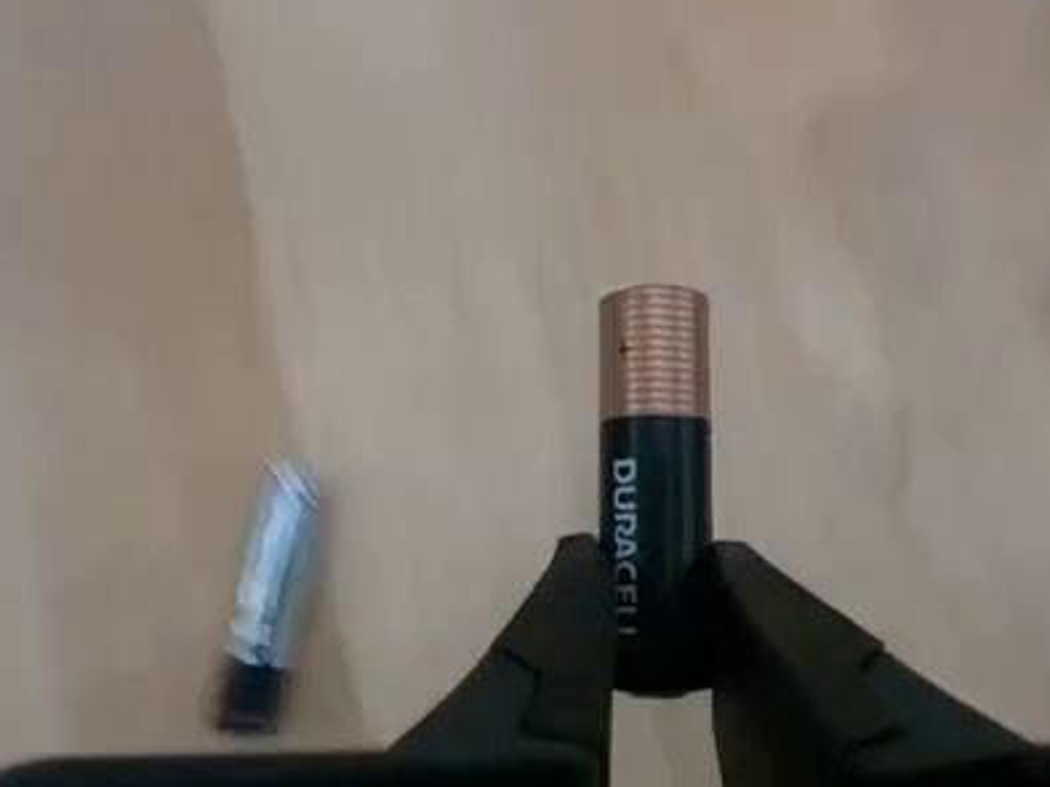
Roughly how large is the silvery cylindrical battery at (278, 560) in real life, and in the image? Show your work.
Physical size ≈ 4.3 cm
Opposite edges: (247, 732), (296, 467)
Size in the image = sqrt((296 - 247)^2 + (732 - 467)^2) = 269 px
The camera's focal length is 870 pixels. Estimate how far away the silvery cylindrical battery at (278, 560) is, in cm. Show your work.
Depth = focal length * physical size / size in the image = 870 * 4.3 / 269 = 13.9 cm
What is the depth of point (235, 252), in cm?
16.6
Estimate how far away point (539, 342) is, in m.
0.163
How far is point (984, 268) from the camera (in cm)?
17.0
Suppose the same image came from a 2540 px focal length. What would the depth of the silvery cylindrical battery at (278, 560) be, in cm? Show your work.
Depth = focal length * physical size / size in the image = 2540 * 4.3 / 269 = 40.6 cm
